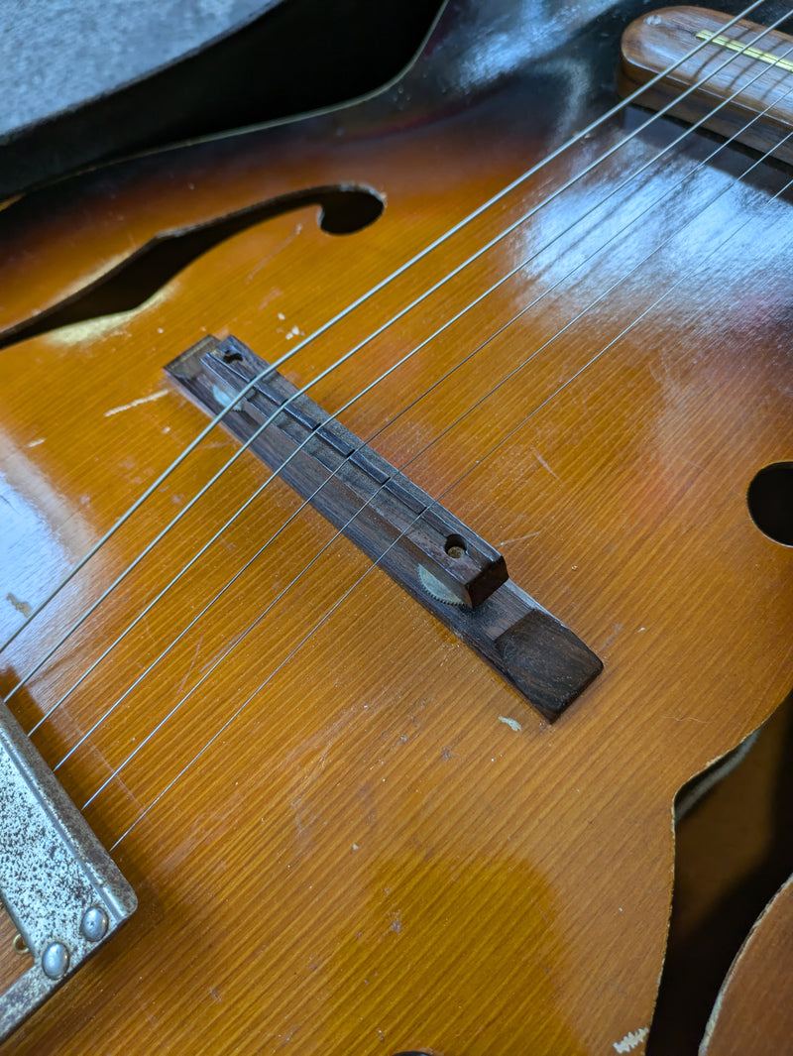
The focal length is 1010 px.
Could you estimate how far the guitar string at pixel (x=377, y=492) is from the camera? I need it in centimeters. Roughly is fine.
26 cm

